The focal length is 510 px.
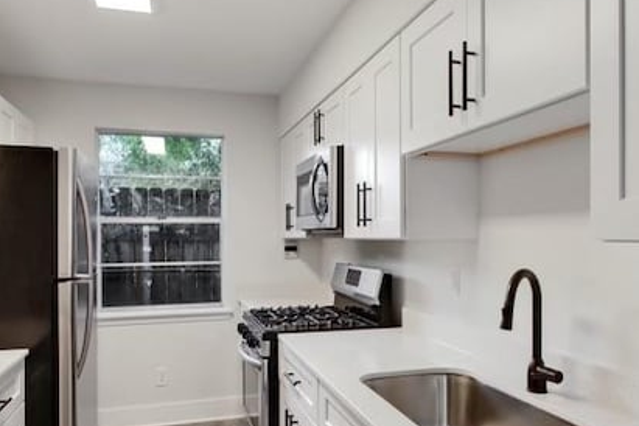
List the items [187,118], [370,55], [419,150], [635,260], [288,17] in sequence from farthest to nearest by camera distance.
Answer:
[187,118] > [288,17] > [370,55] > [419,150] > [635,260]

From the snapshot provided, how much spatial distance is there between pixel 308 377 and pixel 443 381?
1.72 ft

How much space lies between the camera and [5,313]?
231 cm

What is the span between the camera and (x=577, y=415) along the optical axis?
132 centimetres

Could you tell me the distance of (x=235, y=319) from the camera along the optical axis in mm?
4096

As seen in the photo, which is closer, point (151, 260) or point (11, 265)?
point (11, 265)

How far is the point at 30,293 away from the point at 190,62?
6.02ft

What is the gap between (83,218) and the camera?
8.29ft

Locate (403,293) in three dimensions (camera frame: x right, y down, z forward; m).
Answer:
(0.44, 0.42, 2.63)

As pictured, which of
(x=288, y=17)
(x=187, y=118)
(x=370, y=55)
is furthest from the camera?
(x=187, y=118)

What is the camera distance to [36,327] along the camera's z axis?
2.33 meters

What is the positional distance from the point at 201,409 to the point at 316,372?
8.32ft

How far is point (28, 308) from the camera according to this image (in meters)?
2.33

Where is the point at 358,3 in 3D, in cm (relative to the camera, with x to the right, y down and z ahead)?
(19, -100, 250)

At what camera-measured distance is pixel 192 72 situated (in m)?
3.69

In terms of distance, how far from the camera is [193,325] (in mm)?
4037

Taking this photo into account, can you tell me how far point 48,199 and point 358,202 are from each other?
4.60 ft

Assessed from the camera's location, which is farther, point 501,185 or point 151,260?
point 151,260

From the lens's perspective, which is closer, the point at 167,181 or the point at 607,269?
the point at 607,269

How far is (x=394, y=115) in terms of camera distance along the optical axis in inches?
81.5

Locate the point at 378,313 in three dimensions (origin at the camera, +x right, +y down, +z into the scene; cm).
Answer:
(31, 53, 266)

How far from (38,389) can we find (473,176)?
212cm

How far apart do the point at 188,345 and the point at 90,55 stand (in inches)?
86.0
